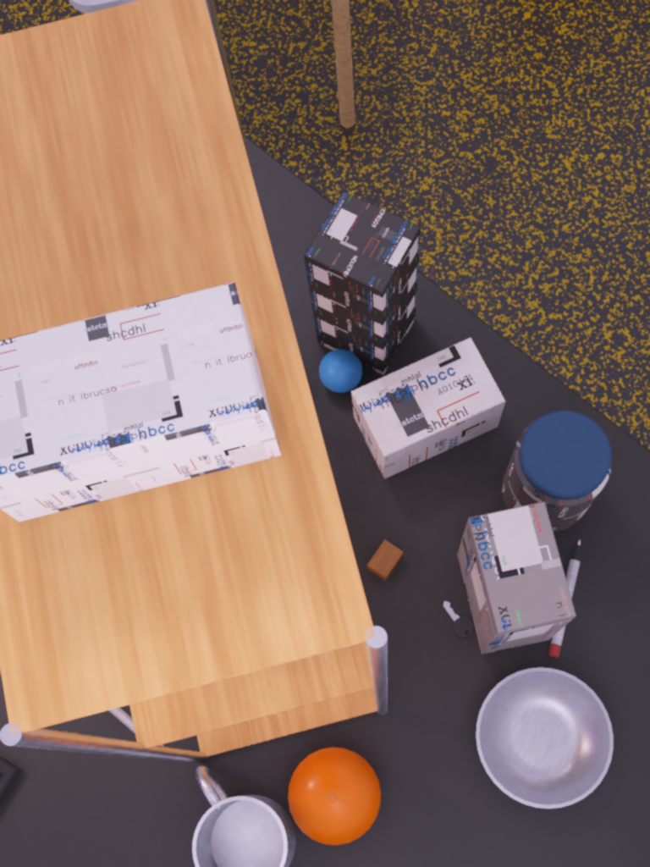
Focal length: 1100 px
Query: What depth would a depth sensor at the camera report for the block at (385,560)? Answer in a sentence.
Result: The depth of the block at (385,560) is 103.0 cm.
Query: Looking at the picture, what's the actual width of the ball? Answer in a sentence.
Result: Edge to edge, the ball spans 4.1 cm.
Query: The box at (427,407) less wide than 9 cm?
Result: No.
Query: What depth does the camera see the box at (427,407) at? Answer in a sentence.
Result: From where the picture was taken, the box at (427,407) is about 101.1 cm away.
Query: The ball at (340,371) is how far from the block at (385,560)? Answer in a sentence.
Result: The straight-line distance between the block at (385,560) and the ball at (340,371) is 18.7 cm.
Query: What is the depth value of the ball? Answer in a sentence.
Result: The distance between the camera and the ball comes out to 106.6 cm.
